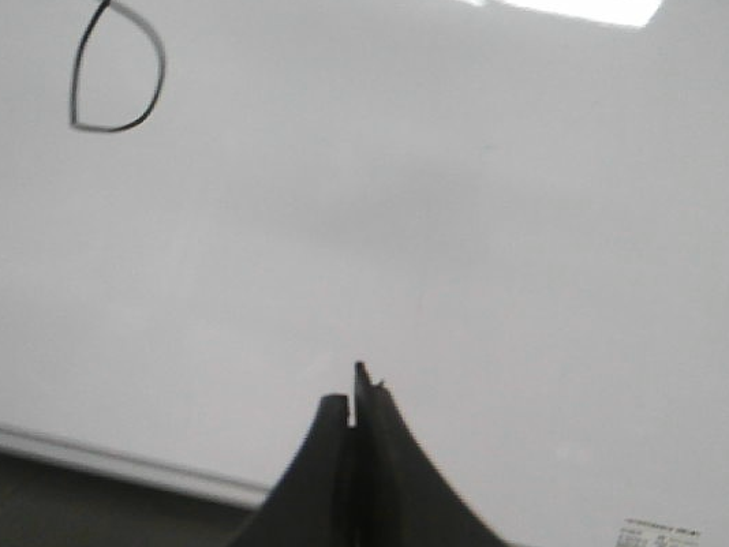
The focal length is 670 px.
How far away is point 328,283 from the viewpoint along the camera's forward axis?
398 mm

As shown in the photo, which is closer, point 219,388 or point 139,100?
point 139,100

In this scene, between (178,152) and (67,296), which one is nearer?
(178,152)

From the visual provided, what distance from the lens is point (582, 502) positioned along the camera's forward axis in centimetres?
42.7

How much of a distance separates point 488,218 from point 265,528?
31.3 cm

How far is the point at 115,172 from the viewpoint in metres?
0.39

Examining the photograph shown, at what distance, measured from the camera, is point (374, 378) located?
41.7 centimetres

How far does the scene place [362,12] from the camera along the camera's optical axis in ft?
1.12

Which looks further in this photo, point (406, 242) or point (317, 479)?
point (406, 242)

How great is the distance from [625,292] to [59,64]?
1.114ft

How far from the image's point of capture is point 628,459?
1.351 feet

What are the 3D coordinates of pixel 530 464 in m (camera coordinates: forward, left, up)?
(0.423, -0.102, -0.118)

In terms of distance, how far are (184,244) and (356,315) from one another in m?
0.11

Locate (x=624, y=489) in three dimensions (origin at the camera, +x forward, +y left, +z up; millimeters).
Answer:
(420, -158, -131)

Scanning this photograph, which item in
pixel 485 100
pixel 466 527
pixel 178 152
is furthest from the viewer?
pixel 178 152

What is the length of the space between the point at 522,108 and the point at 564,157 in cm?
3.4

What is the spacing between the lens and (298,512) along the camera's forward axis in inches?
3.05

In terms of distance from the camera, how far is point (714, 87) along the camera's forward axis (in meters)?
0.33

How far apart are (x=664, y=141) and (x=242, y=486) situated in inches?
13.19

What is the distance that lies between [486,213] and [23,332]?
12.03 inches

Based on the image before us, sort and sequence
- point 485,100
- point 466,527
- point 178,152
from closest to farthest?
point 466,527 → point 485,100 → point 178,152

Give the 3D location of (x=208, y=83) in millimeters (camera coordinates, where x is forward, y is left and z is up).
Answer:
(366, 86, 104)

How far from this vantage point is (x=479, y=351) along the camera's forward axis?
1.313ft
